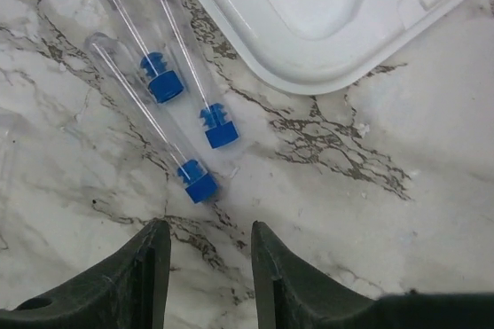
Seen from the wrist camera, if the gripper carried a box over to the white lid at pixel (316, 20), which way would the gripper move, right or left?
right
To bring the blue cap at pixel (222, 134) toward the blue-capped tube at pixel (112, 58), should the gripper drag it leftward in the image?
yes
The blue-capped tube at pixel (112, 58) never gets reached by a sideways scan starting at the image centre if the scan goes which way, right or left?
right
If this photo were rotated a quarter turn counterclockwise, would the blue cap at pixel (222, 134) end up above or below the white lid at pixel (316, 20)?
below
